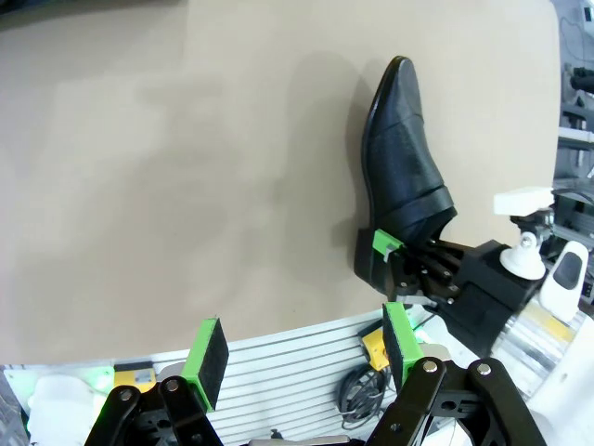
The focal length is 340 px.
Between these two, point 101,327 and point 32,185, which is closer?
point 32,185

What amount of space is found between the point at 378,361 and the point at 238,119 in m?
0.546

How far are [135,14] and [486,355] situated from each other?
44.8 centimetres

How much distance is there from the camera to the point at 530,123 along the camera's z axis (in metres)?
0.511

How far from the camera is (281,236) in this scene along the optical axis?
1.287 feet

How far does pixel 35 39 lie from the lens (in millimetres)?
223

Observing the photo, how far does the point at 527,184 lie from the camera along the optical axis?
555 millimetres

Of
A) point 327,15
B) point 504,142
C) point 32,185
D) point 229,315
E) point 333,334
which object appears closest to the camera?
point 32,185

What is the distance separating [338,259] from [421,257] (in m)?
0.131

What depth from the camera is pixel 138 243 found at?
33.1 cm

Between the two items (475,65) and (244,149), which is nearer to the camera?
(244,149)

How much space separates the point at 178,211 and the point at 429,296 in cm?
26.1

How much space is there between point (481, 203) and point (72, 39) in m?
0.613

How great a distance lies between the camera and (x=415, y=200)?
1.095 feet

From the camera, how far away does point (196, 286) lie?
371 millimetres

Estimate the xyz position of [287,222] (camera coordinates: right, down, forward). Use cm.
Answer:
(-1.3, -0.7, 39.0)

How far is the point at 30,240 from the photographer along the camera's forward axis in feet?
0.920

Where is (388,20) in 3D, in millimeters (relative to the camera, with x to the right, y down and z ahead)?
(112, -259, 356)

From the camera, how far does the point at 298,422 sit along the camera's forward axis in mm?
694

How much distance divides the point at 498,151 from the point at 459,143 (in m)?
0.107

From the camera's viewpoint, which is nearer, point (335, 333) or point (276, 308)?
point (276, 308)

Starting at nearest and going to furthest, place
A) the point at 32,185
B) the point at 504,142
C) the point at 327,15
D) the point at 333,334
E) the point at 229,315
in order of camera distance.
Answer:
the point at 32,185, the point at 327,15, the point at 229,315, the point at 504,142, the point at 333,334

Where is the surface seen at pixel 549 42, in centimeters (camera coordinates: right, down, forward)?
(52.5, -38.8, 48.2)
